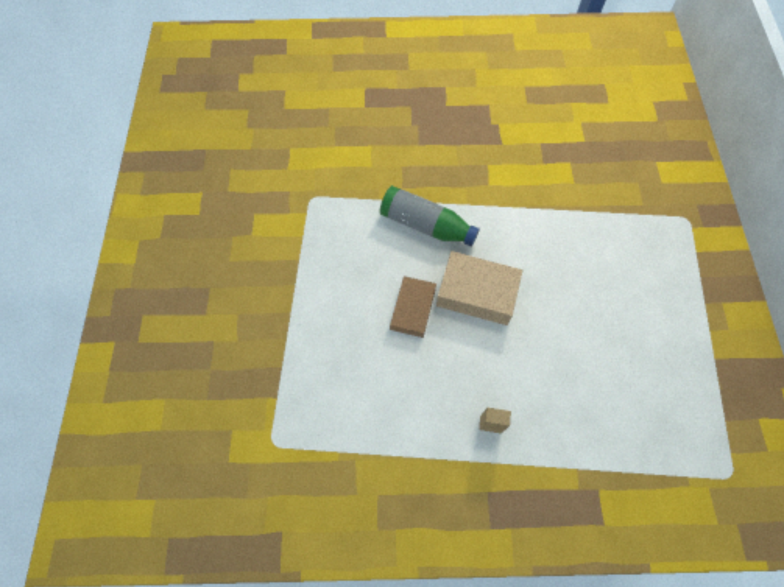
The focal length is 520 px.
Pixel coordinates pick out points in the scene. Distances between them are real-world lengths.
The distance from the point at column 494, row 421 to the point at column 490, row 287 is 191 mm.
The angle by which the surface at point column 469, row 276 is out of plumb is 90°.
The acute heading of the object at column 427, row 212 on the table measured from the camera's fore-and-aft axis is 61°.
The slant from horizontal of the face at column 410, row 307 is 0°.
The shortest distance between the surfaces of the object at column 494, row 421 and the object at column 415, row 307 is 133 mm.
